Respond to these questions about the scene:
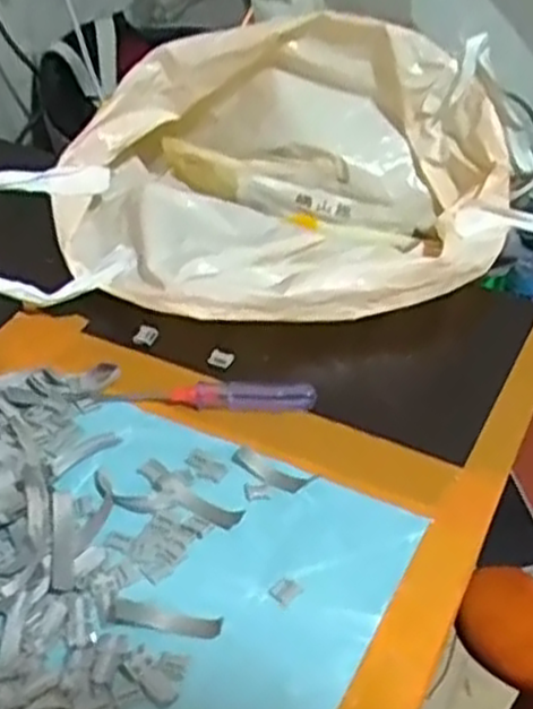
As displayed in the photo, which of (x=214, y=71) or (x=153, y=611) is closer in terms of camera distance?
(x=153, y=611)

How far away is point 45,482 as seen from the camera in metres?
0.445

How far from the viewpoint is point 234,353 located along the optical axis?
1.811 ft

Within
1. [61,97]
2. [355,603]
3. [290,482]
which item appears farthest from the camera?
[61,97]

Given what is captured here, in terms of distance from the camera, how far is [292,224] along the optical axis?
656mm

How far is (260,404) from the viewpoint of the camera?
20.27 inches

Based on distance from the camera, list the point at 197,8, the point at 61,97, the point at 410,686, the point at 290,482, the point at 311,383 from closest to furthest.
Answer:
the point at 410,686 → the point at 290,482 → the point at 311,383 → the point at 61,97 → the point at 197,8

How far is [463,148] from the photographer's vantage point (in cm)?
64.6

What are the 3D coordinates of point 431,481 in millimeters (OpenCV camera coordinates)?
(92, 70, 474)

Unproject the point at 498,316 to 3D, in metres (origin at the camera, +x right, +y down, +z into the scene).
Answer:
(0.161, -0.027, 0.599)

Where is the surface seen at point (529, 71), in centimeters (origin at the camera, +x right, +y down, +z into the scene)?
(27.1, -29.0, 91.0)

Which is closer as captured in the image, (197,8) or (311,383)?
(311,383)

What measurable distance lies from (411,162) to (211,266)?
0.626 feet

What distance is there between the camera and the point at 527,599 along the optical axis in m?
0.516

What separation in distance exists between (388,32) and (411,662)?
1.401ft

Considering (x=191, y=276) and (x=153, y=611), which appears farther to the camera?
(x=191, y=276)

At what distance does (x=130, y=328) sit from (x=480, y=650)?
0.984ft

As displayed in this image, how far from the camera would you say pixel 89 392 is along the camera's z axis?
518 millimetres

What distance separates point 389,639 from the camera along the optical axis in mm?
401

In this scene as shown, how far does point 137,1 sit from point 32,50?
0.200 m

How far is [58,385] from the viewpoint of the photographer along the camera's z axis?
1.697 ft

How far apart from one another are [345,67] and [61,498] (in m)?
0.381

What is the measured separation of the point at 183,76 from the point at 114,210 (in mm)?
108
